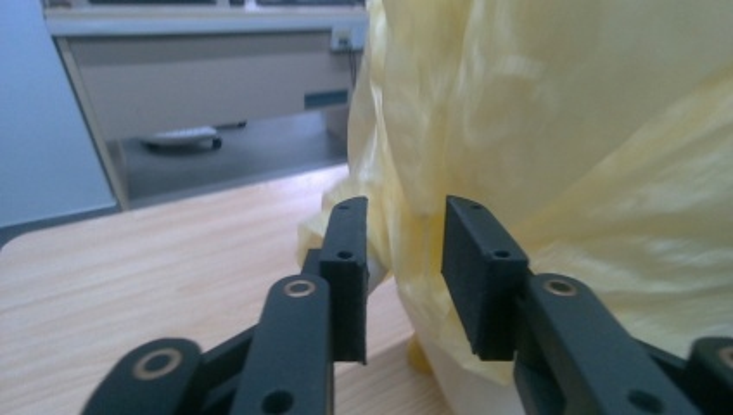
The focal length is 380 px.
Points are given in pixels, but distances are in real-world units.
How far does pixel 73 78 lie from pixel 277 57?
0.679 metres

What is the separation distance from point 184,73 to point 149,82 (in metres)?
0.119

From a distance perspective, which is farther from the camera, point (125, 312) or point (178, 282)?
point (178, 282)

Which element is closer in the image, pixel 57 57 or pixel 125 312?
pixel 125 312

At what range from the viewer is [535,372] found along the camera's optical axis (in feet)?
0.229

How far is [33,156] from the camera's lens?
1227 millimetres

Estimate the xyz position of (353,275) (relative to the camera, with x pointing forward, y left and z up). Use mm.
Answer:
(77, 3, -14)

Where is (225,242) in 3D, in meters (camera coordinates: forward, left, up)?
(0.453, 0.172, -0.043)

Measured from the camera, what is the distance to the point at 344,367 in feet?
1.051

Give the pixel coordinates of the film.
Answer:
[560, 156]

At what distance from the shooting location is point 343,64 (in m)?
1.636

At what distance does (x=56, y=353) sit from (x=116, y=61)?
48.67 inches

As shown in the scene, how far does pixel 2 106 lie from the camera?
113.0cm

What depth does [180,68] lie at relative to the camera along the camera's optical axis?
1.335 meters

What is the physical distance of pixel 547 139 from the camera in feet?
0.581

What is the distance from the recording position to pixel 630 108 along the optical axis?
0.175 metres

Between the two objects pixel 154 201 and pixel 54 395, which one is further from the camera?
pixel 154 201

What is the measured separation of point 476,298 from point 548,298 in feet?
0.058
